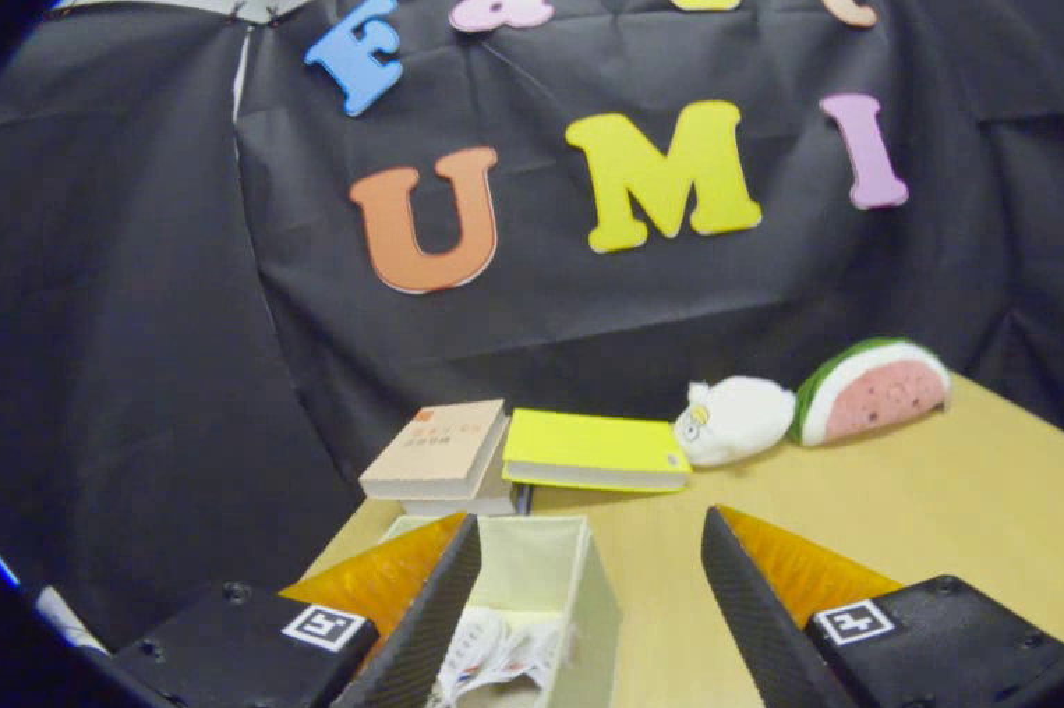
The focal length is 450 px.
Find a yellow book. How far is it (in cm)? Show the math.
Location: (593, 452)
Opposite edges: (505, 445), (686, 460)
Size in pixels = √((686 − 505)² + (460 − 445)²) = 182 px
True size ≈ 26.2 cm
Distance from the camera = focal length × true size ÷ size in pixels = 450 × 26.2 ÷ 182 = 64.8 cm
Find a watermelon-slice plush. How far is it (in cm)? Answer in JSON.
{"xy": [875, 390], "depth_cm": 59.9}
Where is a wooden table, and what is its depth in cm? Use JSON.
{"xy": [941, 505], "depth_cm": 38.8}
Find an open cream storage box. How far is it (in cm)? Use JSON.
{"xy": [590, 644], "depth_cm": 26.3}
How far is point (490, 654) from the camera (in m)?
0.329
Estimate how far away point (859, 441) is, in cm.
59.8
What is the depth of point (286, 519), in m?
0.777
